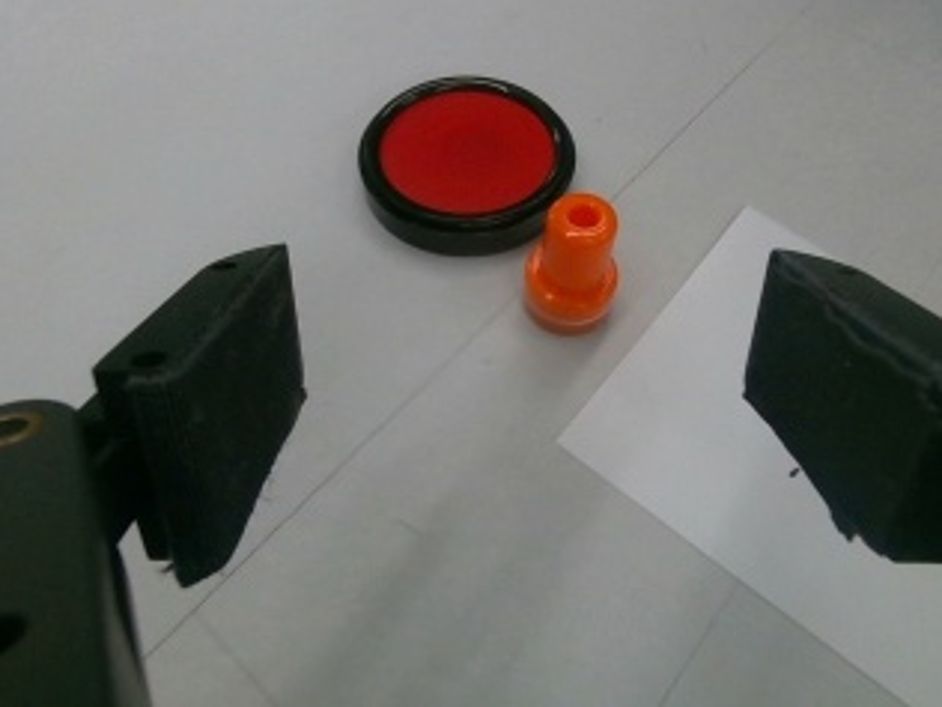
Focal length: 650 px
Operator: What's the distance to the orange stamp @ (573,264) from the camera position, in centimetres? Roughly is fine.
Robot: roughly 16 cm
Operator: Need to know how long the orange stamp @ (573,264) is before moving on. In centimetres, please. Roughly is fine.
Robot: roughly 4 cm
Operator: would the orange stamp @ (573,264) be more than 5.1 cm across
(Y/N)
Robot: N
